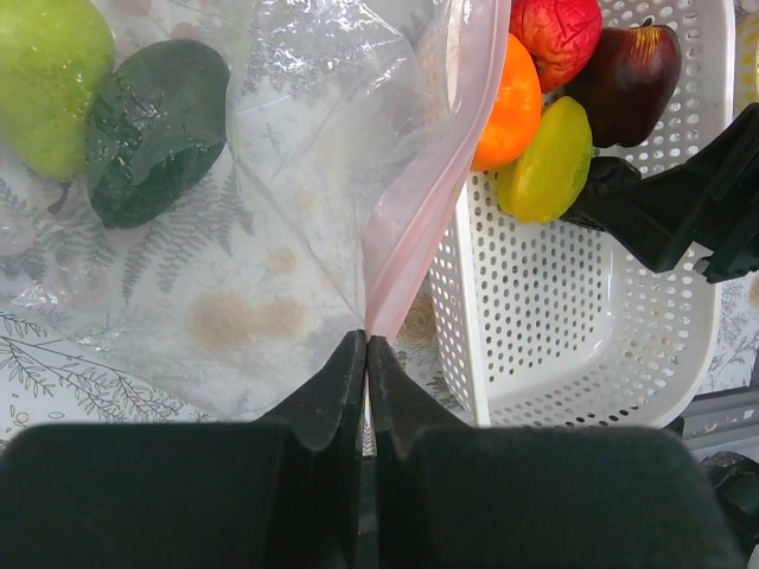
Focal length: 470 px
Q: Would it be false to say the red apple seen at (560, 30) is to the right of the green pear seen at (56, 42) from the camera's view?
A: no
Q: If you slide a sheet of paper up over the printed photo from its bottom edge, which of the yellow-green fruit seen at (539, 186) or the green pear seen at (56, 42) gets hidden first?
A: the yellow-green fruit
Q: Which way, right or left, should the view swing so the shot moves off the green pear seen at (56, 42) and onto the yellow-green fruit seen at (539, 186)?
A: right
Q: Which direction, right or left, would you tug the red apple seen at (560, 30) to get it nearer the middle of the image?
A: left
